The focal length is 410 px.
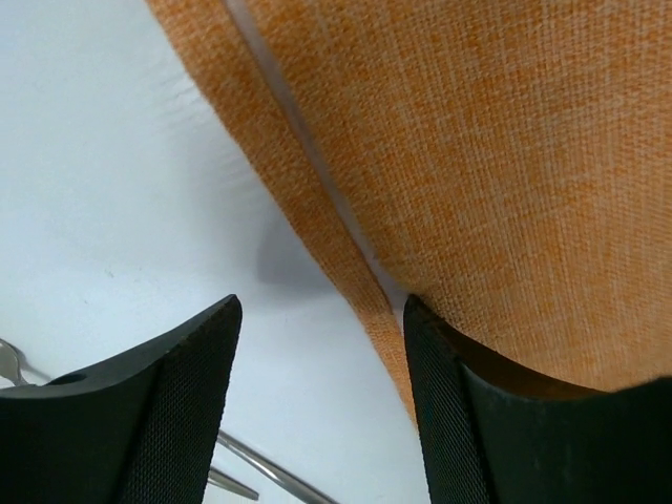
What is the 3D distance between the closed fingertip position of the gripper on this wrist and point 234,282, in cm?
3.6

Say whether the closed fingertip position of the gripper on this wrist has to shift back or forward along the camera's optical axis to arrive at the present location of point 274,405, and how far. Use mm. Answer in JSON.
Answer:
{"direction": "forward", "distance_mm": 61}

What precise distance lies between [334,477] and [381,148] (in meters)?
0.217

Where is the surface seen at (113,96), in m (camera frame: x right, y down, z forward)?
(-0.066, -0.047, 0.121)

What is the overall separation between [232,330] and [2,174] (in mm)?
97

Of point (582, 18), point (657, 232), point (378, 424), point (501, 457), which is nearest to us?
point (501, 457)

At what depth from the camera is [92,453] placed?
2.46 inches

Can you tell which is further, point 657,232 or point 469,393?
point 657,232

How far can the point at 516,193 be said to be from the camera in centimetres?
11.5

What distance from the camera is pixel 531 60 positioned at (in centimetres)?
9.6

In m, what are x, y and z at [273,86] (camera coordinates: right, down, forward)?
(-0.016, -0.044, 0.106)

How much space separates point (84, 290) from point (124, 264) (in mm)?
28

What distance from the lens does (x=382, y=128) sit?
0.108 meters

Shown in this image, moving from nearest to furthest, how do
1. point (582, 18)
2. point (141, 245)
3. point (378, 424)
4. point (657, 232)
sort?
point (582, 18) → point (657, 232) → point (141, 245) → point (378, 424)

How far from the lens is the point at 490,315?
5.53 inches

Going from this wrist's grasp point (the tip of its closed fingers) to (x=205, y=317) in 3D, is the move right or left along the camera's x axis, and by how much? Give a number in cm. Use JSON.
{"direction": "left", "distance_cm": 3.2}

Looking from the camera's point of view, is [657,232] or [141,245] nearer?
[657,232]

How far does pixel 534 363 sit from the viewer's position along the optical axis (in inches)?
5.93

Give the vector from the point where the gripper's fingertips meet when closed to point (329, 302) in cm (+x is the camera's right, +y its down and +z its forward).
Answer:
(0.3, 0.2, 1.3)

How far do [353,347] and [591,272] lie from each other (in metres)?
0.094

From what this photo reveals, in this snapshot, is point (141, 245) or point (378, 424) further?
point (378, 424)

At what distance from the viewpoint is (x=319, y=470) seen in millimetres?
249

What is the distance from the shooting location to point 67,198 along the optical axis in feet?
0.478

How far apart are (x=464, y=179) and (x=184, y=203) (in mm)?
92

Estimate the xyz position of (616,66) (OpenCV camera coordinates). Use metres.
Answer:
(0.066, -0.044, 0.096)

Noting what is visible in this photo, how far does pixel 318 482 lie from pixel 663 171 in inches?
9.60

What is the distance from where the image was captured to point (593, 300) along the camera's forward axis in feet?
0.440
